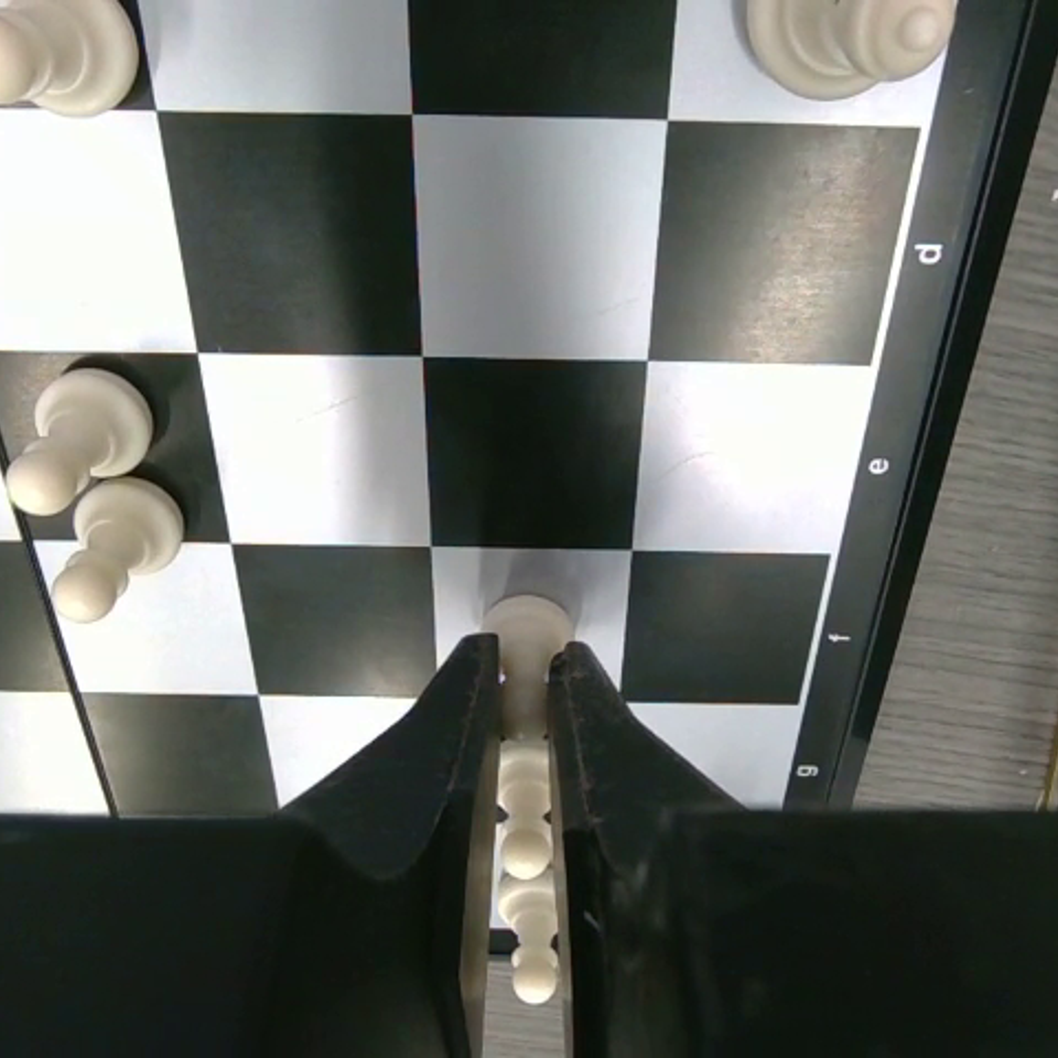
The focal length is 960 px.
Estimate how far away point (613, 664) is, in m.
0.163
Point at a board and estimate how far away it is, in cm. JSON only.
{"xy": [514, 285], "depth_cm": 12.8}
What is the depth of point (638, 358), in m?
0.134
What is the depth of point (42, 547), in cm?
15.0
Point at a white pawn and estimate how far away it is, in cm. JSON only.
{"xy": [126, 519], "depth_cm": 14.0}
